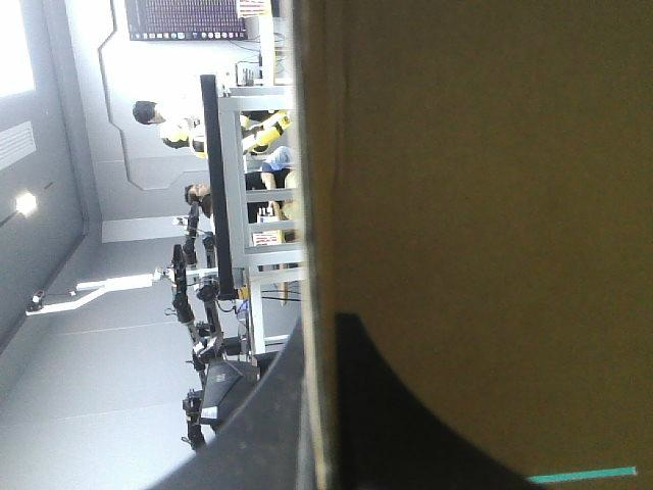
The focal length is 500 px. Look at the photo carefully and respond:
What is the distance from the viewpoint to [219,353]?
6.145ft

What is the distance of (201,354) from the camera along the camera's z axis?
5.901 feet

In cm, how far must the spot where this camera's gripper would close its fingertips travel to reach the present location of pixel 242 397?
140.6

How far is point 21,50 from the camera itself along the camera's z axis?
3965mm

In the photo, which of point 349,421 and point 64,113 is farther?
point 64,113

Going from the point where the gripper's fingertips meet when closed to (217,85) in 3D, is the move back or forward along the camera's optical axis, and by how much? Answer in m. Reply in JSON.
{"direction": "forward", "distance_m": 1.404}

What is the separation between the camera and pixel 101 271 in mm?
4596

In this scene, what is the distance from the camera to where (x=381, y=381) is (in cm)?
8.6

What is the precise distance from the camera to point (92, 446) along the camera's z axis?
299.0 centimetres

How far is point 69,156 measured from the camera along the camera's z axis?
464.7 cm

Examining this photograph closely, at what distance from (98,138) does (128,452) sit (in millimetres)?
2831

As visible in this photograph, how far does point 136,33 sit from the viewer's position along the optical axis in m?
4.168

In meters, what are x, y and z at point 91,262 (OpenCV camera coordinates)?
(-2.144, 0.399, 4.721)

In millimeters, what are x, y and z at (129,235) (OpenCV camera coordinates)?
(-1909, 152, 5011)

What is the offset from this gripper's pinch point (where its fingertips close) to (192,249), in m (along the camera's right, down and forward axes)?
(-0.503, 0.083, 1.831)

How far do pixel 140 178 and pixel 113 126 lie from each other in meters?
0.532

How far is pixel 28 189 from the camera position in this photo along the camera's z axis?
13.344 feet

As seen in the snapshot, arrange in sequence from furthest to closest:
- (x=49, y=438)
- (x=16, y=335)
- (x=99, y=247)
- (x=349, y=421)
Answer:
(x=99, y=247) > (x=16, y=335) > (x=49, y=438) > (x=349, y=421)

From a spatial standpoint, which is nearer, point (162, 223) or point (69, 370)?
point (69, 370)

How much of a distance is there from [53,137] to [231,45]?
5.659 feet

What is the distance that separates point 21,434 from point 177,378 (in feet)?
3.068

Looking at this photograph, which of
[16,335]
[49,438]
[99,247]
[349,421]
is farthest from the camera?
[99,247]

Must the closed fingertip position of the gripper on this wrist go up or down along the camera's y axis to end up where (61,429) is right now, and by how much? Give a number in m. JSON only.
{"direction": "down", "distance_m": 1.247}

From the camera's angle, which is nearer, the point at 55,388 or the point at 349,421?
the point at 349,421

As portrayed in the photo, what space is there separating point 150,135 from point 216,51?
0.977 meters

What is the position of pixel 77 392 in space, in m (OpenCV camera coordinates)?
(-1.624, 1.145, 3.378)

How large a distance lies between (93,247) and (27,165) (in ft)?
3.784
